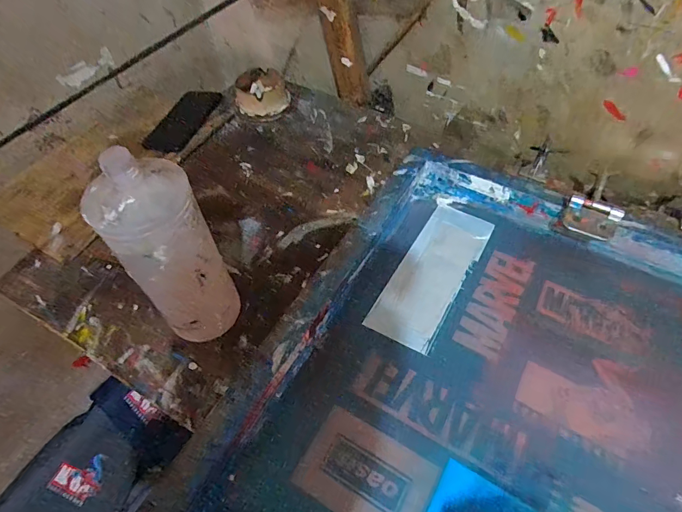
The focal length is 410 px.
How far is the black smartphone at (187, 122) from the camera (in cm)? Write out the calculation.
Opposite edges: (210, 91), (156, 151)
Physical size across the view ≈ 13.8 cm
Size in the image = √((210 − 156)² + (151 − 91)²) = 81 px
Depth = focal length × physical size / size in the image = 410 × 13.8 / 81 = 69.9 cm
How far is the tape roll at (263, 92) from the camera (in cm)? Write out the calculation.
Opposite edges: (235, 94), (290, 94)
Physical size across the view ≈ 9.5 cm
Size in the image = 290 − 235 = 55 px
Depth = focal length × physical size / size in the image = 410 × 9.5 / 55 = 70.8 cm
